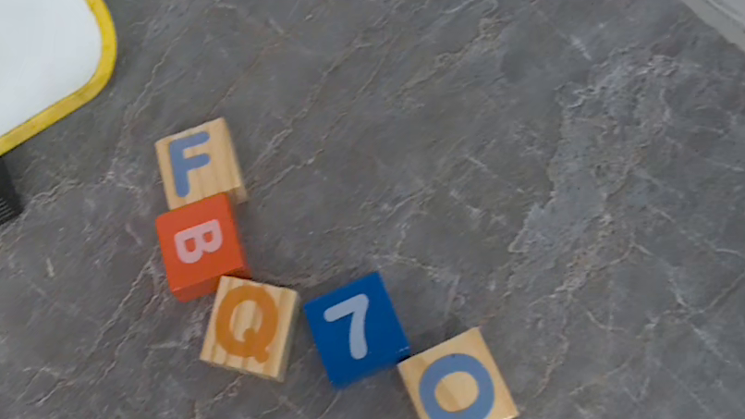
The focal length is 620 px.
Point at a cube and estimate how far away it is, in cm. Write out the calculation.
Position in the image: (361, 341)
Edge pixels: (339, 289), (374, 372)
Size in the image = sqrt((374 - 339)^2 + (372 - 289)^2) = 90 px
Physical size: about 3.1 cm
Depth = focal length * physical size / size in the image = 620 * 3.1 / 90 = 21.4 cm
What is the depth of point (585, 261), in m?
0.23
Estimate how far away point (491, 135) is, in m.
0.25
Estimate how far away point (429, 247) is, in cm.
23.9
